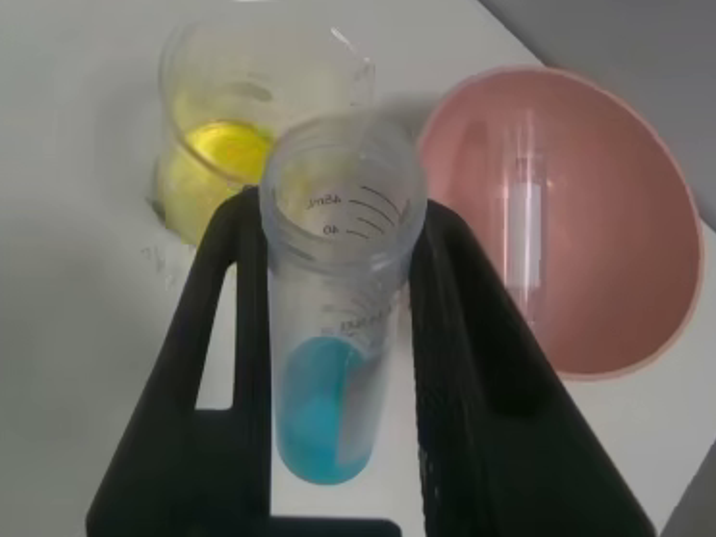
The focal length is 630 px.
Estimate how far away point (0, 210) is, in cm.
30.1
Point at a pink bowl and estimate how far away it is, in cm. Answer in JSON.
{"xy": [620, 220], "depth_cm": 32.4}
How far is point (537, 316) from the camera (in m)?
0.33
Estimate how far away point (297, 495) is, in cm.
29.5
